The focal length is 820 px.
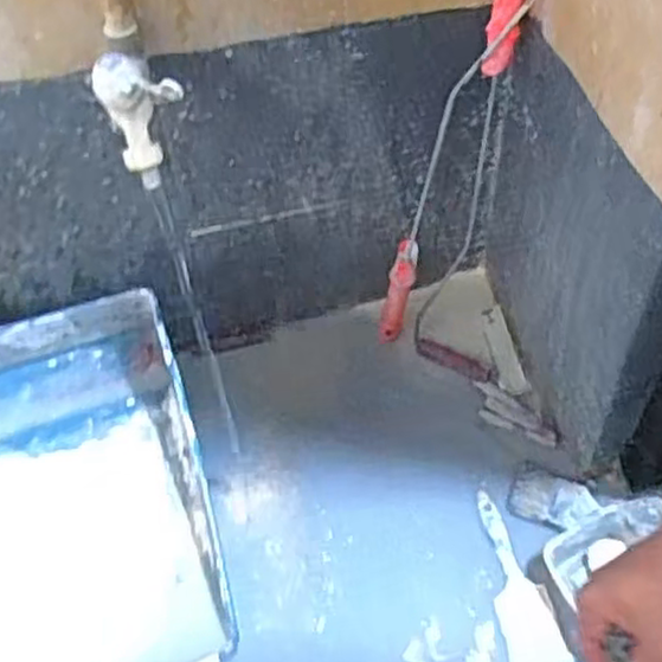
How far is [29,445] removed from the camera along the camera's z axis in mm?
890

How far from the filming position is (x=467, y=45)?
35.00 inches

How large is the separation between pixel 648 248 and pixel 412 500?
0.484 meters

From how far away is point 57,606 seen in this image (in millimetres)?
810

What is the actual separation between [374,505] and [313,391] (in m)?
0.188

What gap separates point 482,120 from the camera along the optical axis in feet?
3.251

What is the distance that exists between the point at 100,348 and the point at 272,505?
0.289 m

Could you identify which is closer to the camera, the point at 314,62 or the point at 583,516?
the point at 314,62

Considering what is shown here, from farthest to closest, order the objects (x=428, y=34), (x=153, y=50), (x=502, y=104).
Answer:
1. (x=502, y=104)
2. (x=428, y=34)
3. (x=153, y=50)

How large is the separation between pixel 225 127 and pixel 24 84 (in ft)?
0.660

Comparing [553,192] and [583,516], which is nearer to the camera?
[553,192]

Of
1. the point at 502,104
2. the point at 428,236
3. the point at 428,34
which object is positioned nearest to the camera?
the point at 428,34

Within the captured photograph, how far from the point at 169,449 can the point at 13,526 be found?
15.1 centimetres

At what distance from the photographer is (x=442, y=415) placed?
1125mm

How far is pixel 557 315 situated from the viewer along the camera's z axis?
99.8 cm

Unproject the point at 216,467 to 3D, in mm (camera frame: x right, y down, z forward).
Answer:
(-135, 161, 1081)

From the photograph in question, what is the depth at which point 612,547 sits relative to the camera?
3.247ft

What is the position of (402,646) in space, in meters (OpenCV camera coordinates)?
(0.085, 0.340, 0.962)

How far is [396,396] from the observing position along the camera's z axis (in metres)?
1.149

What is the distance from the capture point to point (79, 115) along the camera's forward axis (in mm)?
836

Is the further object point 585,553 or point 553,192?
point 585,553

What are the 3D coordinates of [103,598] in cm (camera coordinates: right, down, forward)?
(-19.5, 23.0, 80.9)

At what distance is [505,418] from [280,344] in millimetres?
331
